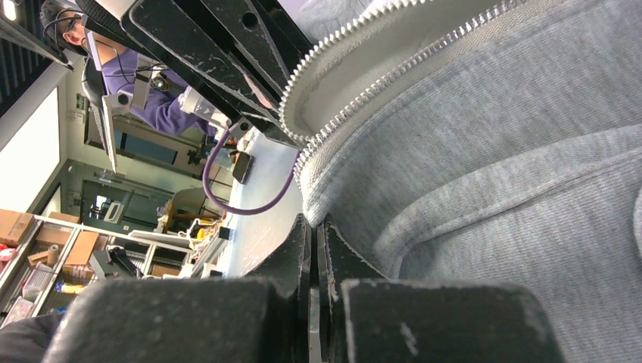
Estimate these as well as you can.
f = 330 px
Query: What distance separates the zipper tape at <333, 83> from point <472, 131>? If something is missing from the image, reply "absent".
Result: 56 mm.
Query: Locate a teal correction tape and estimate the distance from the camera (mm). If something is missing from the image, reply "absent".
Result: absent
Query: Does the camera see point <38, 72> from a shorter distance than point <512, 172>?
Result: No.
Query: Along the viewing direction, how far away is point <562, 240>?
Result: 118 mm.
